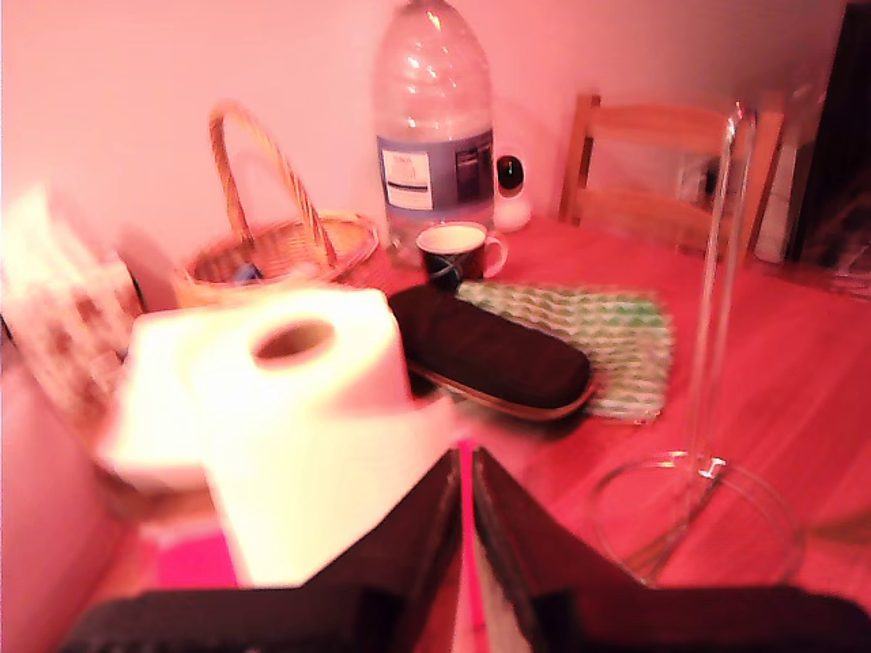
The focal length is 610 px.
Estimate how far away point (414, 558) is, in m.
0.087
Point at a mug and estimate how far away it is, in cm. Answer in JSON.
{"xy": [452, 248], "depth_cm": 74.7}
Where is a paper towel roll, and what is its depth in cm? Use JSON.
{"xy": [319, 438], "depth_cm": 22.2}
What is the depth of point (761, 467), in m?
0.477
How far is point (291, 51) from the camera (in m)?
0.725
